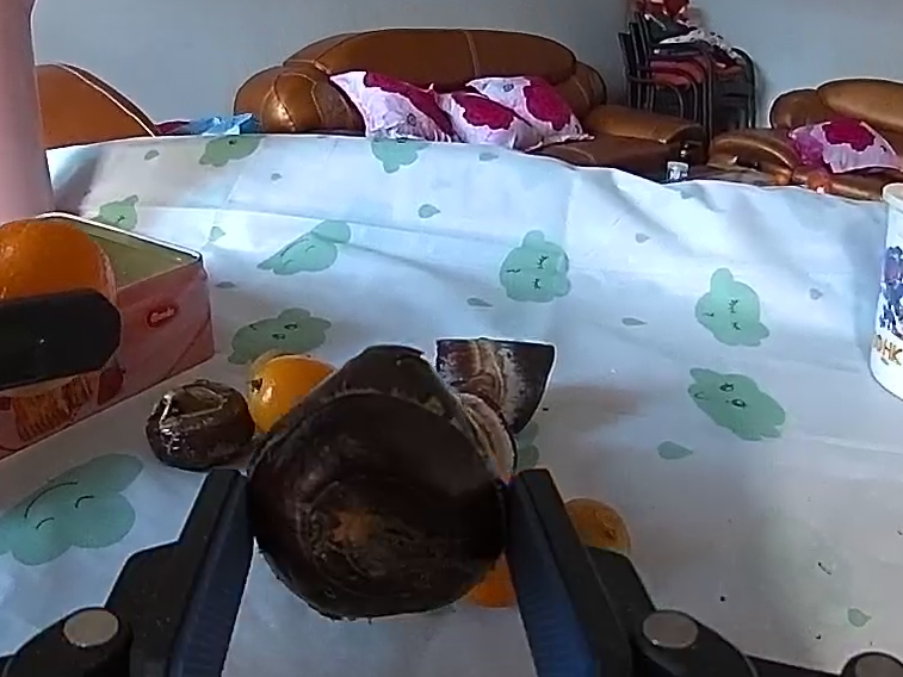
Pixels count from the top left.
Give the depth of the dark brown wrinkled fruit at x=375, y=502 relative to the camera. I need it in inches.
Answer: 4.2 in
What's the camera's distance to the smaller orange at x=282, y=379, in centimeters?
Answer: 25.9 cm
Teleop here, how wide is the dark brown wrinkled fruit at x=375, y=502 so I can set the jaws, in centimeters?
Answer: 3.9 cm
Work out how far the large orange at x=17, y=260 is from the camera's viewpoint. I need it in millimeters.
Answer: 155 mm
